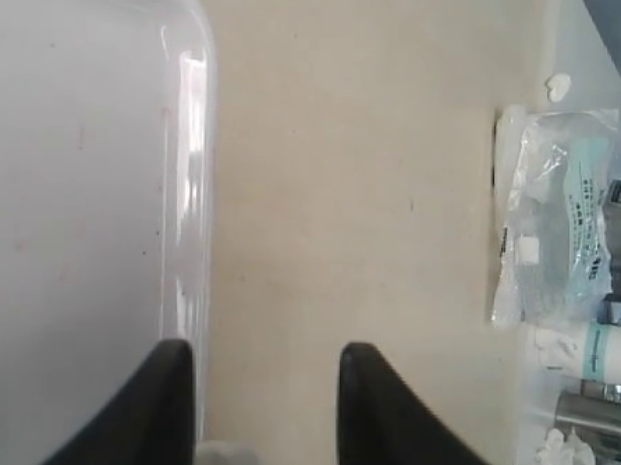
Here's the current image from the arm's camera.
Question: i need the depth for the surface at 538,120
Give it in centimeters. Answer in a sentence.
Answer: In camera coordinates, the surface at 538,120 has a depth of 64.1cm.

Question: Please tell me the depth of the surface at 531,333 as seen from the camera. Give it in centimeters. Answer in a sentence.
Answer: The surface at 531,333 appears at a camera distance of 77.5cm.

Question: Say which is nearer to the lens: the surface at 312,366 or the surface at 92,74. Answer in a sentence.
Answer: Weighing the surface at 312,366 against the surface at 92,74 for camera distance, the nearer is the surface at 92,74.

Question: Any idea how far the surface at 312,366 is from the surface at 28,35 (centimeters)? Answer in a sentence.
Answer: Measured point to point, the surface at 312,366 and the surface at 28,35 are 22.2cm apart.

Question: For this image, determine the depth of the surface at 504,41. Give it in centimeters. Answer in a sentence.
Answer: Relative to the camera, the surface at 504,41 sits at a depth of 62.2cm.

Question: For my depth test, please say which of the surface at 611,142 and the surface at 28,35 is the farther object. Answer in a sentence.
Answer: Comparing the surface at 611,142 with the surface at 28,35, the object at greater depth is the surface at 611,142.

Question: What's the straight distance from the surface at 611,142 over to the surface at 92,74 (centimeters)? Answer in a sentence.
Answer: The vector from the surface at 611,142 to the surface at 92,74 has a length of 68.7cm.

